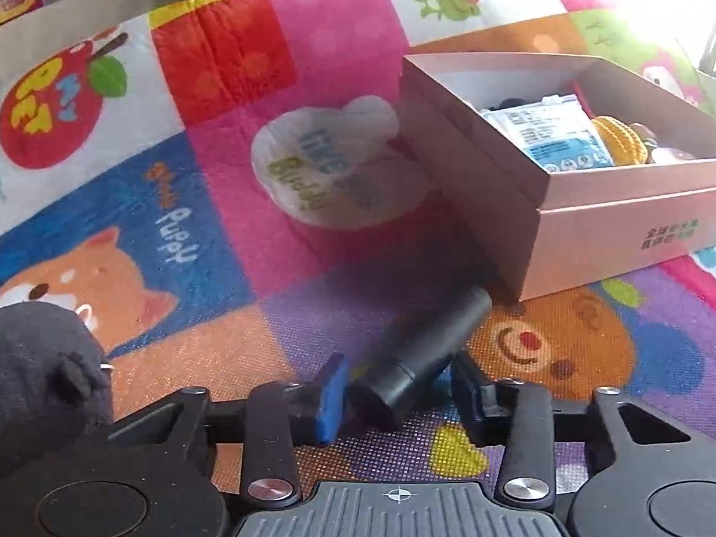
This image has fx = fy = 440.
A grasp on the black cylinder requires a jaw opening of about 2 cm.
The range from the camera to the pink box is 18 cm.
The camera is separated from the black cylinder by 14 cm.
